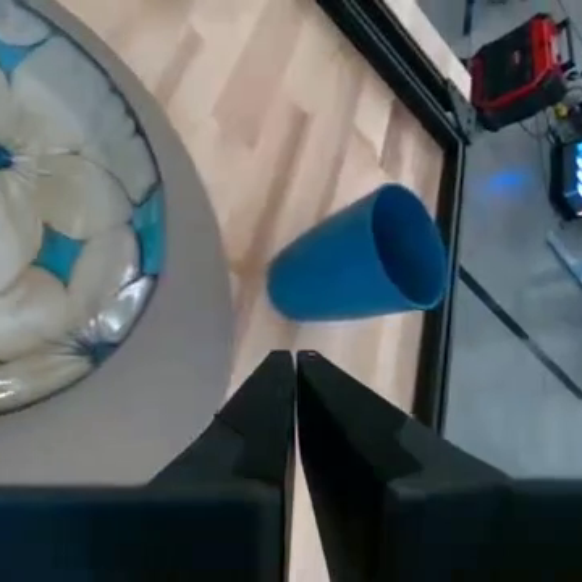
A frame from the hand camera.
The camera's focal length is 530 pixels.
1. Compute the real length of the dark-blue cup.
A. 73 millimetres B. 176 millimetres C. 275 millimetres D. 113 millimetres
D
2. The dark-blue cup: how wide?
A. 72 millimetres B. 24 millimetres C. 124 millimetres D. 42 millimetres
A
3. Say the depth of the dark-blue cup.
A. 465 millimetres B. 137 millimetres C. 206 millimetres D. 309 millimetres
D
